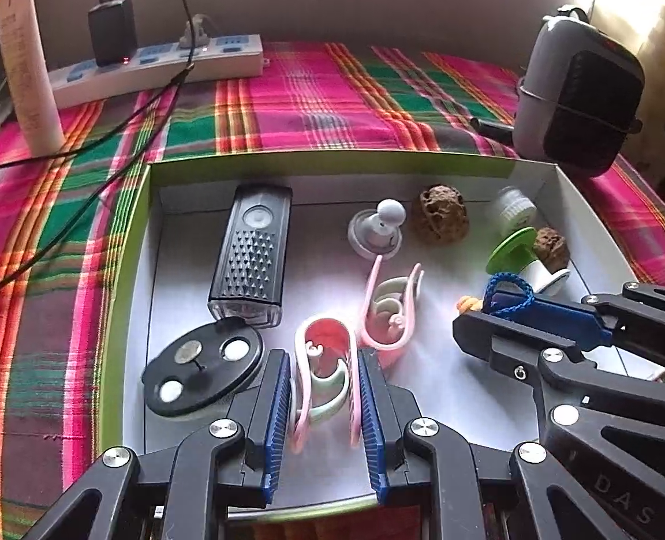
Input: which is nearer, the white knob @ column 376, row 229 or the black disc @ column 200, row 367
Output: the black disc
Input: So how far is the white knob @ column 376, row 229 from the surface at column 128, row 320? Report lengths in mm.
Output: 108 millimetres
Input: I'd like the distance from the camera to the pink clip @ column 324, row 367. Report lengths in mm.
Output: 118 millimetres
Input: Estimate, in the real 3D scene, the distance from the black disc @ column 200, row 367 to the black remote @ column 255, row 252. Report lengths in mm.
Output: 50 millimetres
